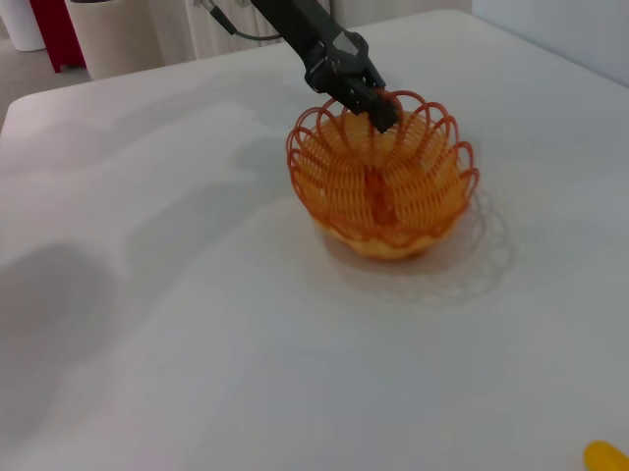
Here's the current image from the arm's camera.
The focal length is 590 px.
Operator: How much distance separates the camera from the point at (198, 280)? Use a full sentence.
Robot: Measured from the camera, the point at (198, 280) is 15.6 inches away.
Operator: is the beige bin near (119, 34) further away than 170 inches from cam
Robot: No
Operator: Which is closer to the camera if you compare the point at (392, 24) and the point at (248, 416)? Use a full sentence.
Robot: Of the point at (392, 24) and the point at (248, 416), the one in front from the camera's view is the point at (248, 416).
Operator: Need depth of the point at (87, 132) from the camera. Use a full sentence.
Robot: Looking through the camera, the point at (87, 132) is about 23.8 inches away.
